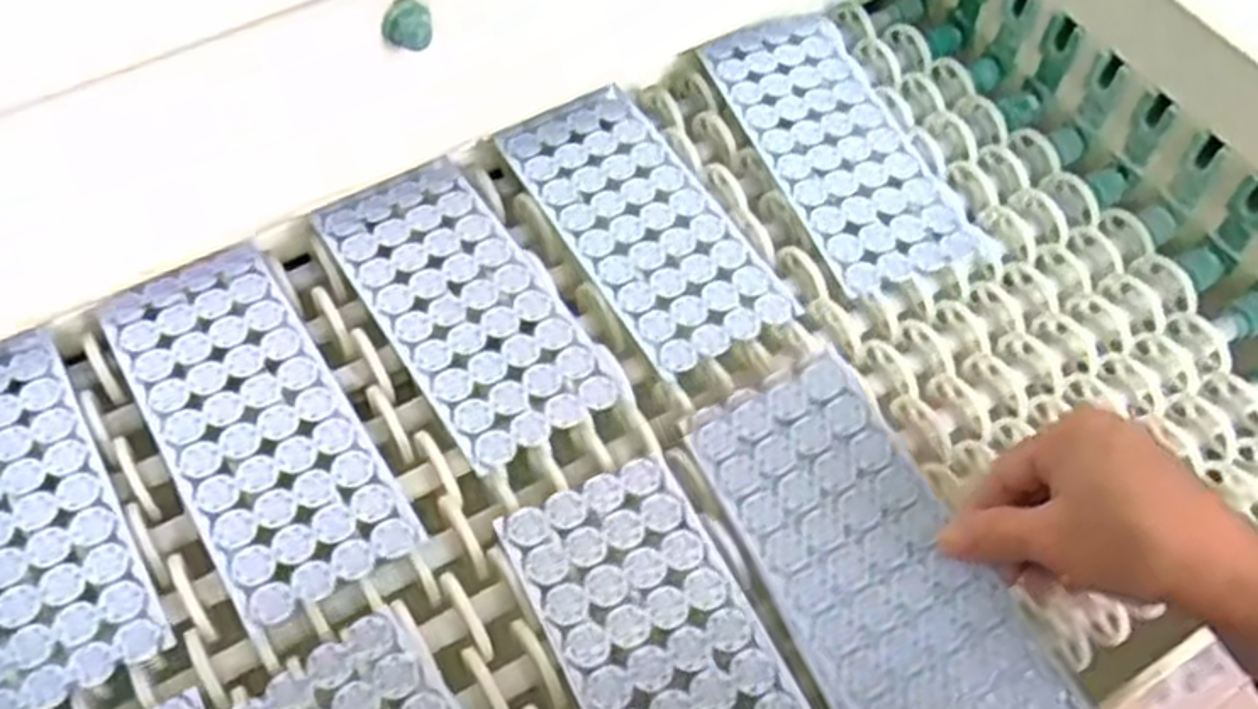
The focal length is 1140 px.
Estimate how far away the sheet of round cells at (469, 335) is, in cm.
58.1
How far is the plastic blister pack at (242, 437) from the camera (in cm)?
53.9
